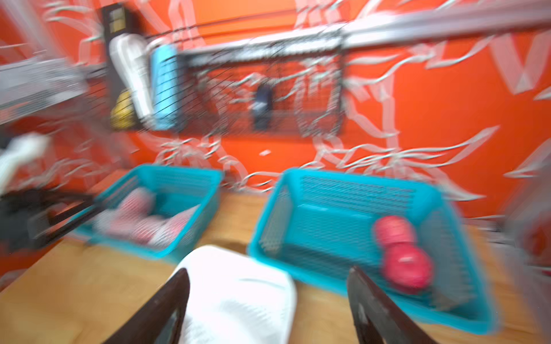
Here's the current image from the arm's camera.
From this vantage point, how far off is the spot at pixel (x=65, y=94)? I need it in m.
approx. 0.553 m
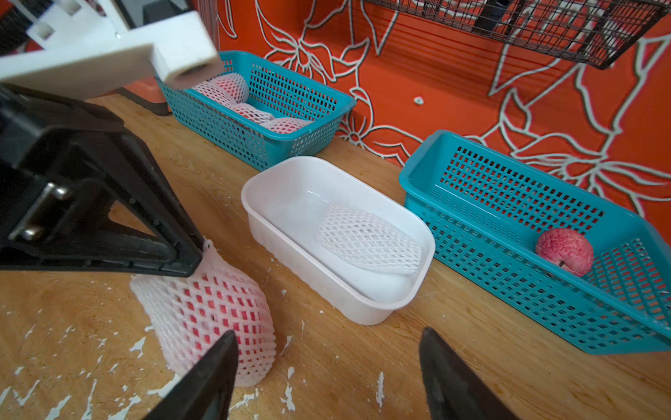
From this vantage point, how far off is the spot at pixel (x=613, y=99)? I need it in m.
approx. 0.392 m
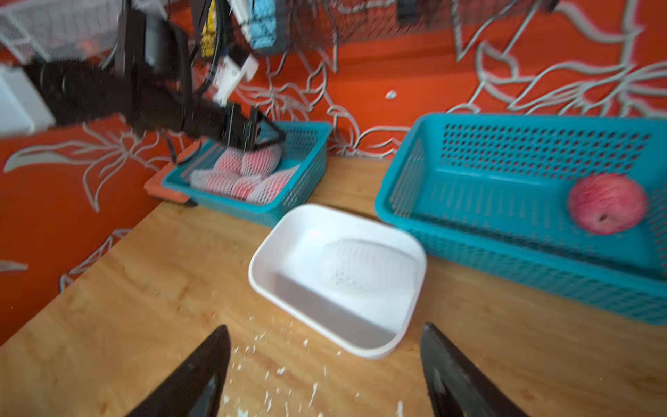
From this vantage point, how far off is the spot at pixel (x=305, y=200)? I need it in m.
approx. 0.530 m
